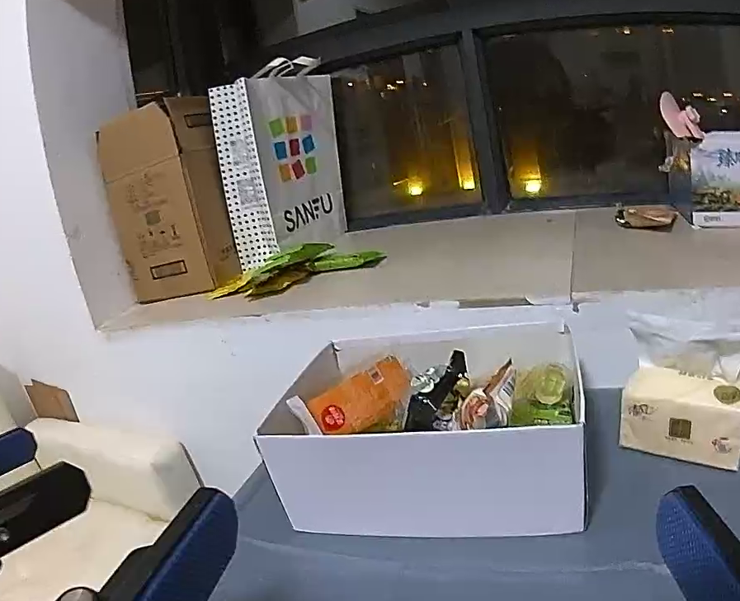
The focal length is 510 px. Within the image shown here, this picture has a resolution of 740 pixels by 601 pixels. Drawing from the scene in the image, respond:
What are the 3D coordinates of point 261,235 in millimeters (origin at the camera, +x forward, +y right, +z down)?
(1005, -219, -132)

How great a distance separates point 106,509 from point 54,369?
1.202 feet

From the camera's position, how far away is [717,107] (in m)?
0.834

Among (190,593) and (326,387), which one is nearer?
(190,593)

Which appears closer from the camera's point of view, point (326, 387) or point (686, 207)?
point (326, 387)

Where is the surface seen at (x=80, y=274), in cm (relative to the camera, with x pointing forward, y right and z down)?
(92.7, -60.1, -6.4)

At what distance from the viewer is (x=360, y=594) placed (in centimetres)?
37.6

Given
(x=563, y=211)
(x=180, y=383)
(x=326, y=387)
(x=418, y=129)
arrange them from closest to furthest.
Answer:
(x=326, y=387)
(x=180, y=383)
(x=563, y=211)
(x=418, y=129)

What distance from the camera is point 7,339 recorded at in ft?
3.808

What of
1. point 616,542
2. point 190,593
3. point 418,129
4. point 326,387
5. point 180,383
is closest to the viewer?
point 190,593

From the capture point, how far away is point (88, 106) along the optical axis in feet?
3.022

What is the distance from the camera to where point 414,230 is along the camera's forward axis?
108.5 centimetres

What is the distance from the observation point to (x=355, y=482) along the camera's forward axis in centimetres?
42.0

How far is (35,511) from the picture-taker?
0.127 meters

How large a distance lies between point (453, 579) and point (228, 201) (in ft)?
2.760

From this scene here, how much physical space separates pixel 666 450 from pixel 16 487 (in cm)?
51.2

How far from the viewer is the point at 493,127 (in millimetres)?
1041

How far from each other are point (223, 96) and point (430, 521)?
850mm

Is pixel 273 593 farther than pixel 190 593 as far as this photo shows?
Yes

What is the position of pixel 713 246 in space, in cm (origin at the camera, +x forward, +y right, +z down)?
(63.2, 50.8, -9.4)

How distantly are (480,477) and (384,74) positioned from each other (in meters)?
0.993

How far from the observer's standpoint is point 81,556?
84.7 cm

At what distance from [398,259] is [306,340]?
0.794 feet
